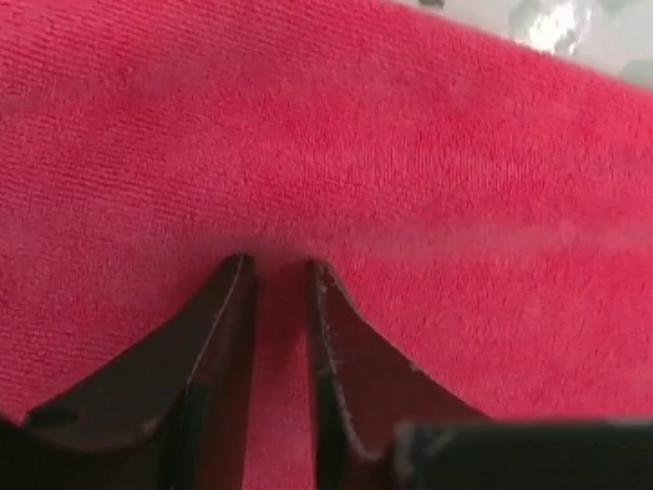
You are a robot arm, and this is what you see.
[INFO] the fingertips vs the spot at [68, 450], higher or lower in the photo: Higher.
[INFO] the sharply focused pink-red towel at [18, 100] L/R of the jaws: Left.
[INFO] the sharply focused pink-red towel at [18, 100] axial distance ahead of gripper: 17 mm.
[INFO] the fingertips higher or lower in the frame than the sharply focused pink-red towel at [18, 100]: Lower.
